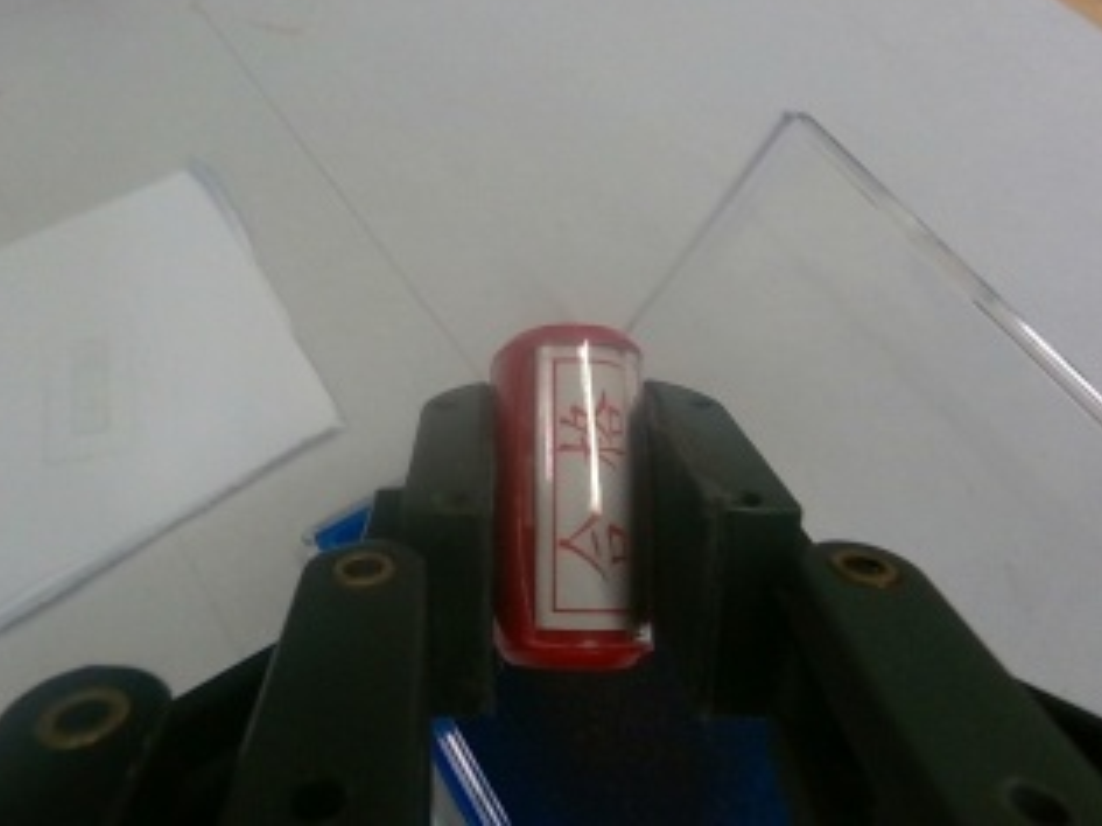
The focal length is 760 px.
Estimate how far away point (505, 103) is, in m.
0.269
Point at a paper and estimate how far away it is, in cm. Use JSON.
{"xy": [8, 421], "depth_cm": 20.4}
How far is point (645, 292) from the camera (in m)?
0.236
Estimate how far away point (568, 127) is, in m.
0.265
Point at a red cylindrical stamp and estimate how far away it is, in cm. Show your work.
Pixel: (564, 372)
Edges: (565, 326), (574, 666)
Span in pixels = √((574 - 565)² + (666 - 326)²) = 340 px
Real span ≈ 4.1 cm
Distance = focal length · real span / span in pixels = 760 · 4.1 / 340 = 9.2 cm
